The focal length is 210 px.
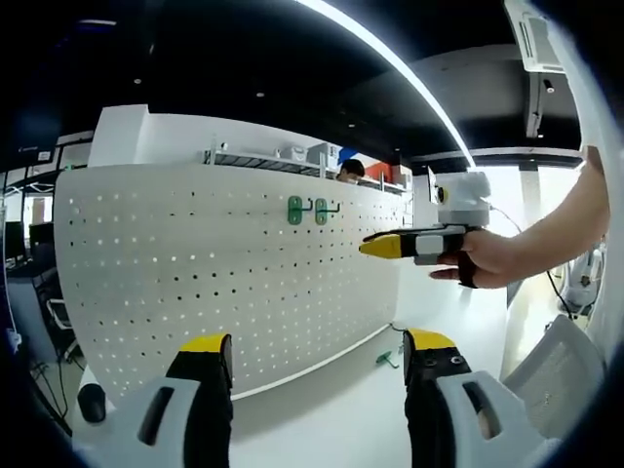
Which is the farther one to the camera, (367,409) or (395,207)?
(395,207)

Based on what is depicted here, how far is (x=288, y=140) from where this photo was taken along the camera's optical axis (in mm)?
3044

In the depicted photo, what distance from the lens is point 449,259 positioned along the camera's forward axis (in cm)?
25.1

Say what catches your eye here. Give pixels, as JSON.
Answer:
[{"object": "white tabletop", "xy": [322, 419]}]

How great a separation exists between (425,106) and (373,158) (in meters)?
2.009

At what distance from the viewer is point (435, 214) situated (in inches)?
182.20

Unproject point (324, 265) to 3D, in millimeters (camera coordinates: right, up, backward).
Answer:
(15, -48, -361)

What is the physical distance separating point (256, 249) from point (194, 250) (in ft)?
0.288

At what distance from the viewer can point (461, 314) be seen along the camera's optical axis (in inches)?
20.99

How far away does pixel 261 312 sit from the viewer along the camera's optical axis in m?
0.290

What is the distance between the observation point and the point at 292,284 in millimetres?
322

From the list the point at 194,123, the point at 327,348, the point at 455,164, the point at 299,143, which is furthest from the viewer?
the point at 455,164

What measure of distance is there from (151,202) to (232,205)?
0.109 metres

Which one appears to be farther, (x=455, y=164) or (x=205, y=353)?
(x=455, y=164)

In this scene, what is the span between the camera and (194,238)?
0.734 ft

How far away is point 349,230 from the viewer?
15.55 inches

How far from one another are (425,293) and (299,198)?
73.4 centimetres

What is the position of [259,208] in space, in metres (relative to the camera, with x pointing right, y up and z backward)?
(-0.077, 0.042, -0.277)
